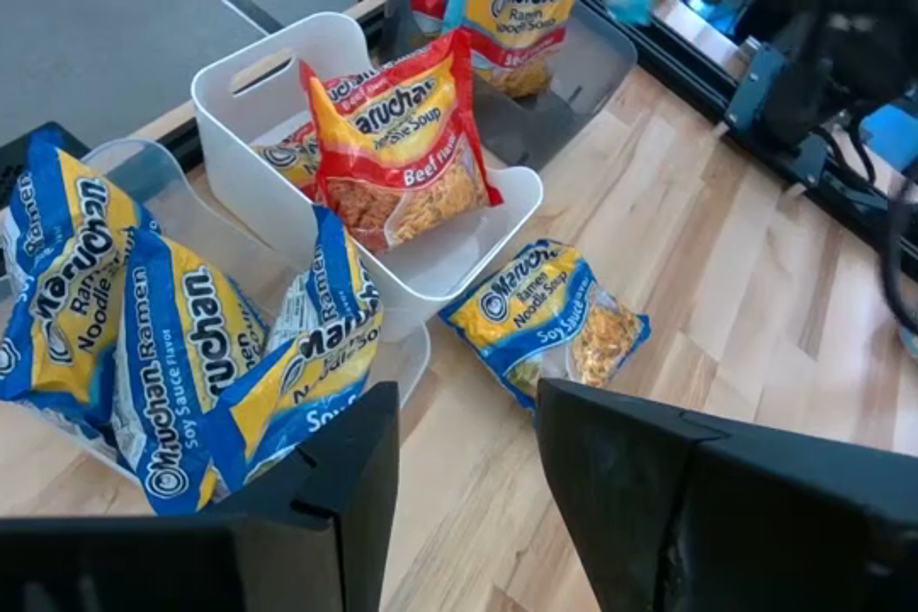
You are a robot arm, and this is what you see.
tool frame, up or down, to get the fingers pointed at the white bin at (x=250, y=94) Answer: Up
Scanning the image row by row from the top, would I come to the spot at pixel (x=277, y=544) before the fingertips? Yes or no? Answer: No
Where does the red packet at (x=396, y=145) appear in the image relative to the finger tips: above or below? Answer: Above
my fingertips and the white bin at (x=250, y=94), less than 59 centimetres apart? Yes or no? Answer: Yes
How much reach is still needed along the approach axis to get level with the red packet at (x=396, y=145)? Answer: 24.1 centimetres
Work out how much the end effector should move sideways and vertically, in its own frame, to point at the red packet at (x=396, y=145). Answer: Left: 2.3 centimetres, then up: 3.7 centimetres
